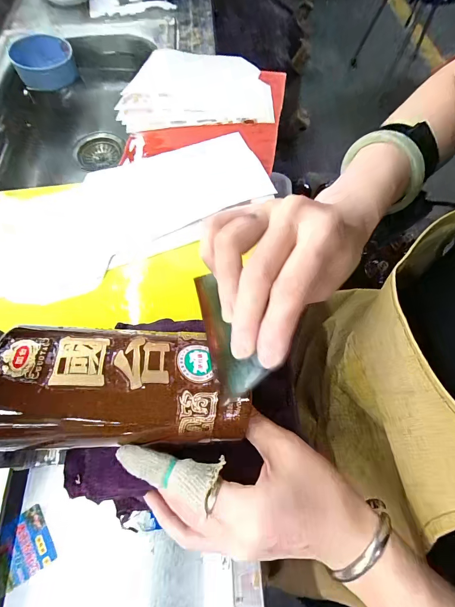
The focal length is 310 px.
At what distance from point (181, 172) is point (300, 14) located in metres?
2.47

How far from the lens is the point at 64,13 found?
0.69 metres

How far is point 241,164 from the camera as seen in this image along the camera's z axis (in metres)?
0.44

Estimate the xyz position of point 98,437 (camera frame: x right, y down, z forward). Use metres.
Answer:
(-0.082, 0.085, 0.198)

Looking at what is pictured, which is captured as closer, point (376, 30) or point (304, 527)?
point (304, 527)

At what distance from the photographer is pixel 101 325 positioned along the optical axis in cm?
34.2

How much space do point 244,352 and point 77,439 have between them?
0.393 feet

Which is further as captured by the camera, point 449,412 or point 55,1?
point 55,1

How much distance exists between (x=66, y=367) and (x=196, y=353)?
0.258ft

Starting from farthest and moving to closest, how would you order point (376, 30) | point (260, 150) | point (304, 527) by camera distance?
point (376, 30) → point (260, 150) → point (304, 527)

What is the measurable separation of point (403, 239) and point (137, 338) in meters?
0.30

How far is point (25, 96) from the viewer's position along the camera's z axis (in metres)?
0.59

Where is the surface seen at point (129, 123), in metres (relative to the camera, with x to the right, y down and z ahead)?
(-0.149, -0.271, 0.464)

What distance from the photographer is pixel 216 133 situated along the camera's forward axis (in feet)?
1.50

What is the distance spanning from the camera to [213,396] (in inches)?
7.84

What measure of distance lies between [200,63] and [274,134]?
0.29 metres

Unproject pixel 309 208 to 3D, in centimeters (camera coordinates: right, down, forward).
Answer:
(4.8, -5.5, 18.0)

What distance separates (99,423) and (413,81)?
2908 millimetres

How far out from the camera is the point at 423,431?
168 millimetres

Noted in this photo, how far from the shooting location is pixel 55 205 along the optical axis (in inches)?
16.35

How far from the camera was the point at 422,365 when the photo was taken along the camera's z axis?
0.15 metres

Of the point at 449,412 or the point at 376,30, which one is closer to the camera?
the point at 449,412

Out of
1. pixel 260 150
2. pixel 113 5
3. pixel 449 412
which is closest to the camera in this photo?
pixel 449 412
